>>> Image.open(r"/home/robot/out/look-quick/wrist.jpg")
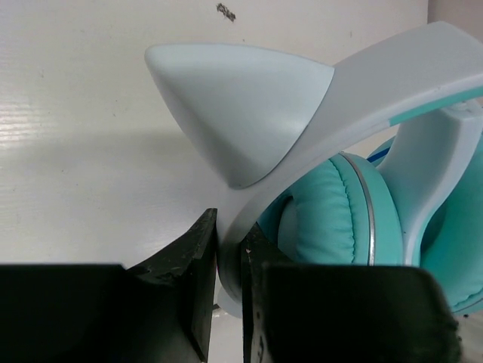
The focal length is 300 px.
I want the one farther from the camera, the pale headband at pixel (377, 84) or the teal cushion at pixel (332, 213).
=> the teal cushion
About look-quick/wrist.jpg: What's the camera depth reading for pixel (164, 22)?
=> 330 mm
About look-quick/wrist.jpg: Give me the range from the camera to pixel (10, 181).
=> 265 mm
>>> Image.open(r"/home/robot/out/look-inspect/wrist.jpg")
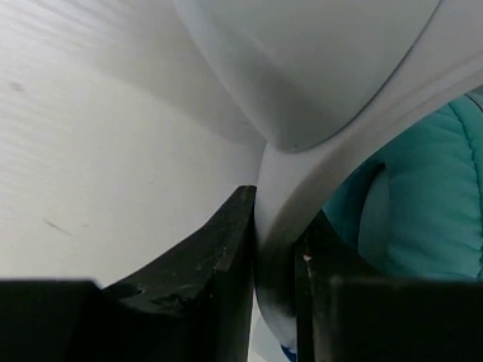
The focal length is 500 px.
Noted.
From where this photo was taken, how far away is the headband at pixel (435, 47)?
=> 74 mm
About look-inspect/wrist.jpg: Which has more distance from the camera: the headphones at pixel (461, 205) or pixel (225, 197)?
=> pixel (225, 197)
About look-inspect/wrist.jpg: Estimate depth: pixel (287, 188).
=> 97 mm
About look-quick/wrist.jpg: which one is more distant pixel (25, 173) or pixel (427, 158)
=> pixel (25, 173)
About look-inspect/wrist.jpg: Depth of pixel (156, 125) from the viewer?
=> 157 mm
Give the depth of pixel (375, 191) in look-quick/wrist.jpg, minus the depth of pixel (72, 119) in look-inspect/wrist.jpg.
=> -58 mm
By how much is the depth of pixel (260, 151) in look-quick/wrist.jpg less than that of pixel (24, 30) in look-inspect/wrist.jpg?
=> 52 mm
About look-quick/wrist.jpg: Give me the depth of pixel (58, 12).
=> 272 mm
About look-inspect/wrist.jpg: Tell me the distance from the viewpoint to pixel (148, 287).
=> 79 mm
